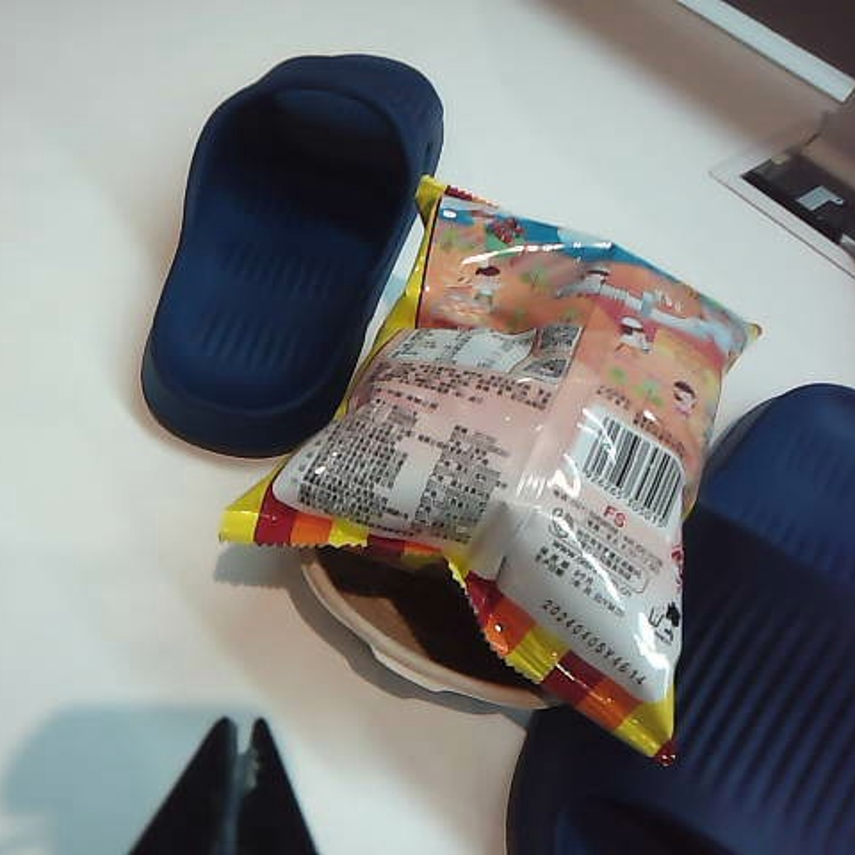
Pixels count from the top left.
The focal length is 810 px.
how far the dark blue rubber slipper @ (310, 161) from gripper fingers
[metres]

0.364 m.

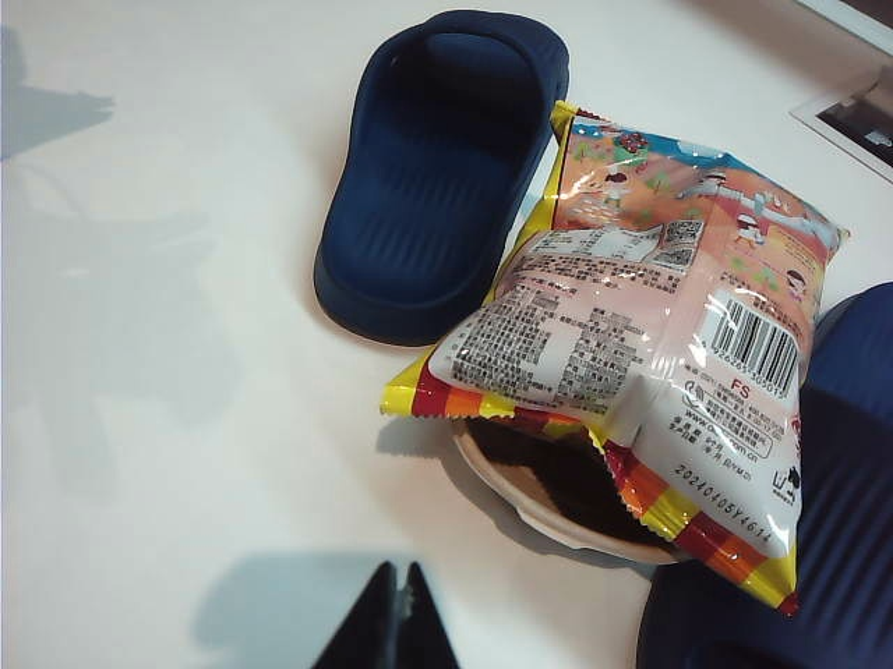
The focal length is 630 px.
how far the dark blue rubber slipper @ (456, 94) from gripper fingers
[metres]

0.340 m.

